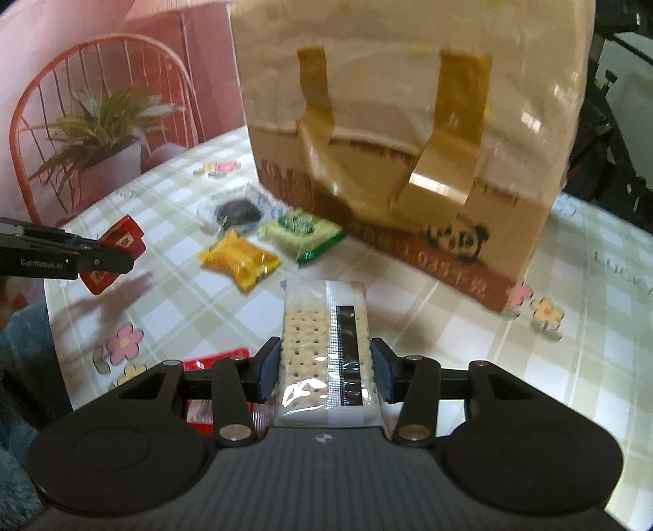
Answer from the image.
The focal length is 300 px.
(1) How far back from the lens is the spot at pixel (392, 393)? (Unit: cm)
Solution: 9.5
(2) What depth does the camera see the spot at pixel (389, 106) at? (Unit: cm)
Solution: 16.1
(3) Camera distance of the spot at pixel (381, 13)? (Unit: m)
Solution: 0.121
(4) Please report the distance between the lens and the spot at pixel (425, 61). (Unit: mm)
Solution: 127
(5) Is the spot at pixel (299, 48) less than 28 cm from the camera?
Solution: yes
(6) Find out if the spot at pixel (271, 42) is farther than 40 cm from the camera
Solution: no
